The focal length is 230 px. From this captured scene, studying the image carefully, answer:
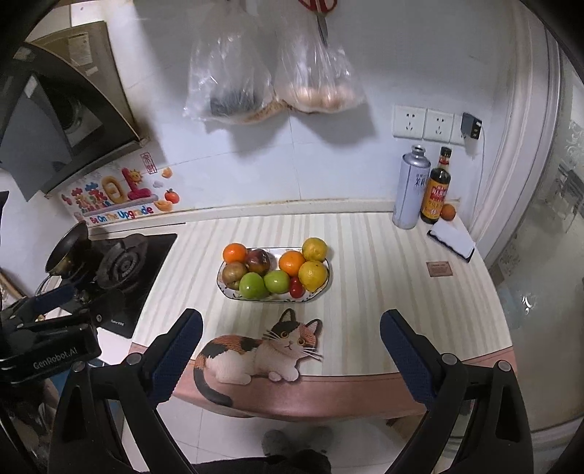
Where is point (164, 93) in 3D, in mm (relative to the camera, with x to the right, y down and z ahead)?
(-334, -410, 424)

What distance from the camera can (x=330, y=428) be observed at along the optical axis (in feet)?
2.729

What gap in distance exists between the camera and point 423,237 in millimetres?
578

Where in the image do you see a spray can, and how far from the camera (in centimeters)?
(411,186), 50.5 centimeters

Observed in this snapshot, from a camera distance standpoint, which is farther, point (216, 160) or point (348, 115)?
point (216, 160)

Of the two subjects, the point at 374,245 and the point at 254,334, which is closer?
the point at 254,334

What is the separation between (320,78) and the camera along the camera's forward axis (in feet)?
1.092

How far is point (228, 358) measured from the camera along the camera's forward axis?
1.403ft

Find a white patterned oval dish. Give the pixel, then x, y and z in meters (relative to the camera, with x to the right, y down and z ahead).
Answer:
[318,292], at (0.060, 0.095, 0.480)

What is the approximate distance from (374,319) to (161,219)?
794 mm

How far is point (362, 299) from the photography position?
1.590ft

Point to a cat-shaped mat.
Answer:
(256, 354)

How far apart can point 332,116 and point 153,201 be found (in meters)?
0.674

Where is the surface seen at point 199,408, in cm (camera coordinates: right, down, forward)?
(-50.9, 89.7, 95.6)

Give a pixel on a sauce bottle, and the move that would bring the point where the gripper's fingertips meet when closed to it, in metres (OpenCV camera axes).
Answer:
(436,190), offset (0.405, -0.198, 0.391)

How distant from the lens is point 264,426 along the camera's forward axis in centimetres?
87.7

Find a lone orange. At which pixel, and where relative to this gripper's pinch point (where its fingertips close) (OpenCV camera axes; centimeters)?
(448,212), offset (49.1, -14.9, 44.6)

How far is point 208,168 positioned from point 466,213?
870mm

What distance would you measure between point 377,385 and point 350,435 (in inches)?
31.38

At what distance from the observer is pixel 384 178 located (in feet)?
1.947

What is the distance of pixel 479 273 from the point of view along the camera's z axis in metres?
0.462

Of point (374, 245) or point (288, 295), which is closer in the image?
point (288, 295)
